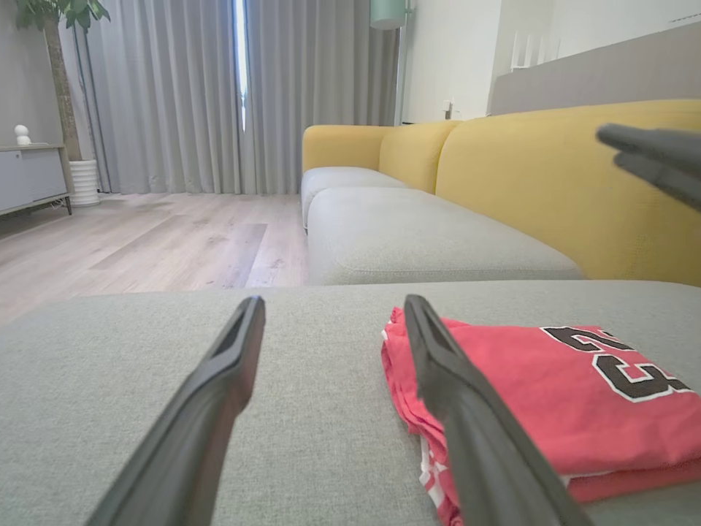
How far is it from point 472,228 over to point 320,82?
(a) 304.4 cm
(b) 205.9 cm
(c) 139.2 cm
(a) 304.4 cm

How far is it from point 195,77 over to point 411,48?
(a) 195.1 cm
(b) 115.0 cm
(a) 195.1 cm

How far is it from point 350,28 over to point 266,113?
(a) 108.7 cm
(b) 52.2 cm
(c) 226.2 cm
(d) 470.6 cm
(a) 108.7 cm

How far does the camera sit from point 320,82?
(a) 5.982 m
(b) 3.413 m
(b) 3.413 m

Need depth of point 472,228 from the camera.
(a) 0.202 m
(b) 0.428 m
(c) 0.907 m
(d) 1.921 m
(c) 0.907 m

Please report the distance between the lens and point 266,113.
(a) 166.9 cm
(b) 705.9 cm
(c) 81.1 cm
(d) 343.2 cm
(d) 343.2 cm

